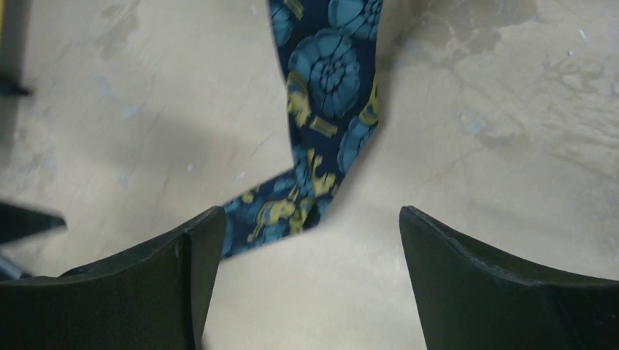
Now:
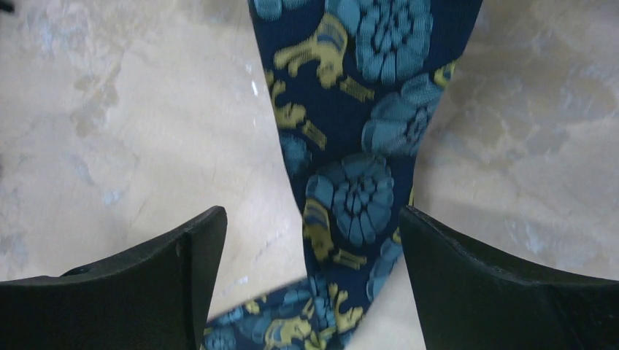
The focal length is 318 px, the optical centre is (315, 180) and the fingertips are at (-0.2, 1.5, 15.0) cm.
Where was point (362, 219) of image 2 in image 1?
[334, 97]
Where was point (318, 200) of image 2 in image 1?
[298, 74]
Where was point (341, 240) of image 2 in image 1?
[316, 110]
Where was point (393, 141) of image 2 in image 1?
[354, 18]
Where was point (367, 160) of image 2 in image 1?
[336, 37]
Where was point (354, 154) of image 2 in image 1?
[324, 29]
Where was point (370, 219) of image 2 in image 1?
[340, 99]
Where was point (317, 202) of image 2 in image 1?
[298, 75]
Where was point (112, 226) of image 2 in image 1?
[130, 136]
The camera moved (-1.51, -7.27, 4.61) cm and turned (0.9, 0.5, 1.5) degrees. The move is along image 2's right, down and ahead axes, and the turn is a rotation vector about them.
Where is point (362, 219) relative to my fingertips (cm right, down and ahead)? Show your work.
Match in image 1: (334, 97)
Lens distortion: small
Without the rotation = (334, 97) rotated by (-0.9, -0.5, -1.5) degrees = (329, 102)
Disparity in y = 102 - 219 = -117 px
Pixels from centre = 102 - 180 = -78 px
Depth = (focal length · move down - pixels from centre · move ahead) / disparity = (318 · (-7.27) - (-78) · 4.61) / (-117) = (-2311.86 - (-359.58)) / (-117) = -1952.28 / (-117) = 16.7 cm
Right of the camera = (x - centre x) · depth / focal length = (362 - 315) · 16.7 / 318 = 2.5 cm
Down from the camera = (y - centre y) · depth / focal length = (219 - 180) · 16.7 / 318 = 2.0 cm
Offset = (right, down, depth) - fingertips = (2.5, 2.0, 16.7) - (-0.2, 1.5, 15.0) = (2.7, 0.5, 1.7) cm
Would the fingertips close on that exact spot? maybe
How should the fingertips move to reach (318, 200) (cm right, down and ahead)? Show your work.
Match in image 1: (298, 74)
Lens distortion: small
Without the rotation = (298, 74) rotated by (-0.9, -0.5, -1.5) degrees = (293, 80)
Disparity in y = 80 - 200 = -120 px
Pixels from centre = 80 - 180 = -100 px
Depth = (focal length · move down - pixels from centre · move ahead) / disparity = (318 · (-7.27) - (-100) · 4.61) / (-120) = (-2311.86 - (-461)) / (-120) = -1850.86 / (-120) = 15.4 cm
Right of the camera = (x - centre x) · depth / focal length = (318 - 315) · 15.4 / 318 = 0.1 cm
Down from the camera = (y - centre y) · depth / focal length = (200 - 180) · 15.4 / 318 = 1.0 cm
Offset = (right, down, depth) - fingertips = (0.1, 1.0, 15.4) - (-0.2, 1.5, 15.0) = (0.3, -0.5, 0.4) cm
Would the fingertips close on that exact spot? maybe
